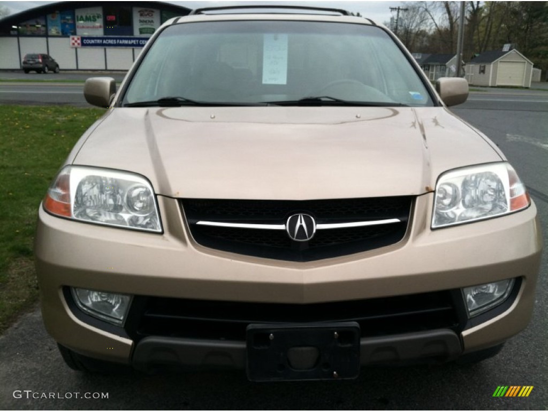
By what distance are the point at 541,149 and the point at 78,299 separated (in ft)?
29.6

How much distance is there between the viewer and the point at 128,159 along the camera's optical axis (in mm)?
2145

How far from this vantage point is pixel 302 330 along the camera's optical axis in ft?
6.01

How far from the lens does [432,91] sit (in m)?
3.09

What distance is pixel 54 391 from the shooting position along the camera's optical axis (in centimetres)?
240

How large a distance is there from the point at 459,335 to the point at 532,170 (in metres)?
6.20

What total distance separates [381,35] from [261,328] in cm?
233

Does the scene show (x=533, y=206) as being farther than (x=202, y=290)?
Yes

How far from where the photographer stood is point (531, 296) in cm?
213

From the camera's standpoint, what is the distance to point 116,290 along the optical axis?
6.21 ft

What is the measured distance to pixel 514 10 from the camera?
6819 centimetres

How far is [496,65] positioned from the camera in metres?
60.0

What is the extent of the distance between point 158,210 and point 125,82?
142cm

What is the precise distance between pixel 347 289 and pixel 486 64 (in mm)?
65335

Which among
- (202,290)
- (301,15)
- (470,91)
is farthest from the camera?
(470,91)

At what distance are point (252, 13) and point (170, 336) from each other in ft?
8.65

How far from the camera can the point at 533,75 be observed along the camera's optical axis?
6919 cm

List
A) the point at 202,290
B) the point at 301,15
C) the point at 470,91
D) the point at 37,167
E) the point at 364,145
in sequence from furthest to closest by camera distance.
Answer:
1. the point at 470,91
2. the point at 37,167
3. the point at 301,15
4. the point at 364,145
5. the point at 202,290

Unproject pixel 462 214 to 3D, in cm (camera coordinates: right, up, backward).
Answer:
(70, -3, -205)

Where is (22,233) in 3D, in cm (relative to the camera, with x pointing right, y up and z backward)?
(-206, -23, -455)

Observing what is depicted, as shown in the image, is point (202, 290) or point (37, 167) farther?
point (37, 167)

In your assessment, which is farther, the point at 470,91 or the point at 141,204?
the point at 470,91

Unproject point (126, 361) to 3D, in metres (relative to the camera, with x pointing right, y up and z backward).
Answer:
(-0.53, -0.56, -1.98)
